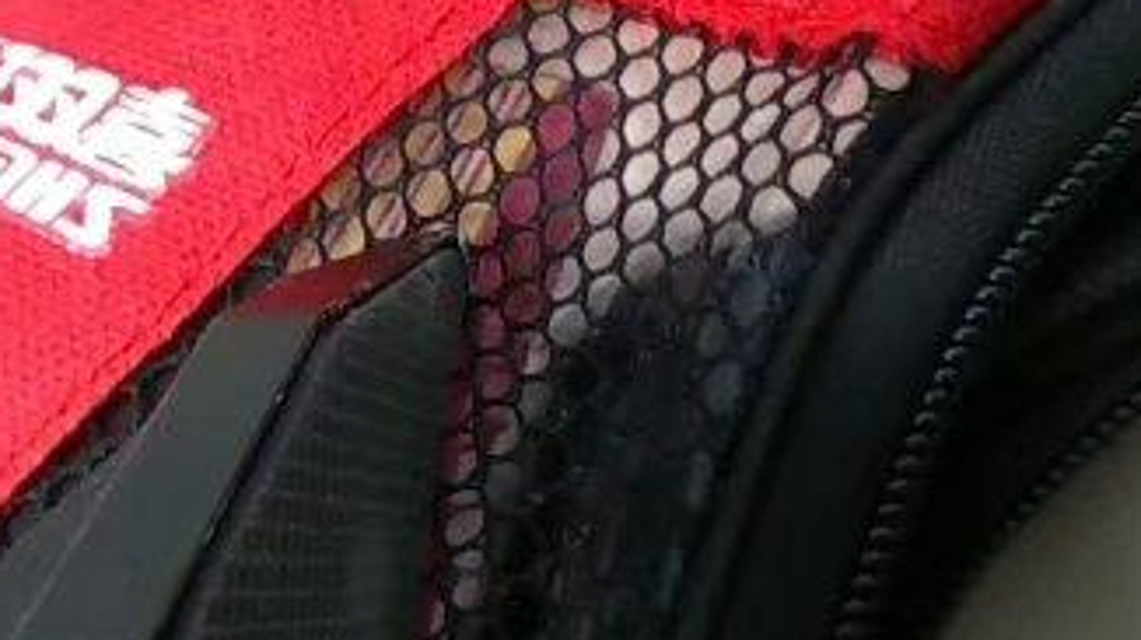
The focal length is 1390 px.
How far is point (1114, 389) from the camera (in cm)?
9.6
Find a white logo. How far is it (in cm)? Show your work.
Location: (82, 141)
Edge pixels: (7, 210), (87, 66)
Size in pixels = sqrt((87 - 7)**2 + (210 - 66)**2) = 165 px
Real size ~ 1.4 cm
Distance = focal length * real size / size in pixels = 1390 * 1.4 / 165 = 11.8 cm
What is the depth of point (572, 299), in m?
0.101
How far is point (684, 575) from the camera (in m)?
0.086
